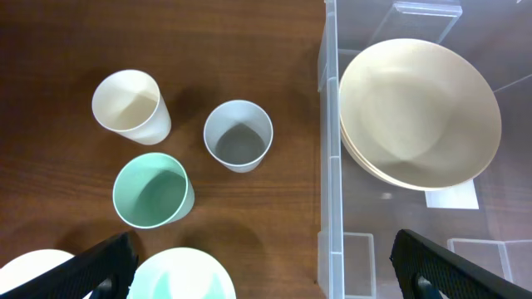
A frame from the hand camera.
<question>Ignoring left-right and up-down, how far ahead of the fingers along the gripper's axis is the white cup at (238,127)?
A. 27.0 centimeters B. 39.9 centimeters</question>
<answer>A</answer>
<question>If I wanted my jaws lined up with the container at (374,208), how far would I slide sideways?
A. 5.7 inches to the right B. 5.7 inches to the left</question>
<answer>A</answer>
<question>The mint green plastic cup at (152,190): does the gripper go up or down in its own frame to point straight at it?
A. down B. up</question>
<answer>A</answer>
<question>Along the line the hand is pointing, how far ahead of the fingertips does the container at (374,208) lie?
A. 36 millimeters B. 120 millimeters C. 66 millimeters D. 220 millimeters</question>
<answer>D</answer>
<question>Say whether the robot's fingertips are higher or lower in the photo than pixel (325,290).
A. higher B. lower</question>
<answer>A</answer>
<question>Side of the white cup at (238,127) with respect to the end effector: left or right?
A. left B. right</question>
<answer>A</answer>
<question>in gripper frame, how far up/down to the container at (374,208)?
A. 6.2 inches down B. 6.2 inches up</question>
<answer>A</answer>
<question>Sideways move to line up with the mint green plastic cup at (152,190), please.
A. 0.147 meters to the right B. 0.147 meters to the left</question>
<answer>B</answer>
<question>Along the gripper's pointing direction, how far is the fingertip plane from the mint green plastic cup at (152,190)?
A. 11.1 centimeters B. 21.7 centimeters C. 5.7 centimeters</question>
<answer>B</answer>
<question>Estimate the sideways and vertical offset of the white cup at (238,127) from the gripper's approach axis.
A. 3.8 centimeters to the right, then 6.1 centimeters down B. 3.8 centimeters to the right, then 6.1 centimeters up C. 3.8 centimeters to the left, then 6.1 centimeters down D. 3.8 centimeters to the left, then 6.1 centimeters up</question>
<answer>C</answer>
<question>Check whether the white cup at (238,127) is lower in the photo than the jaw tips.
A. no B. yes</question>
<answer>A</answer>
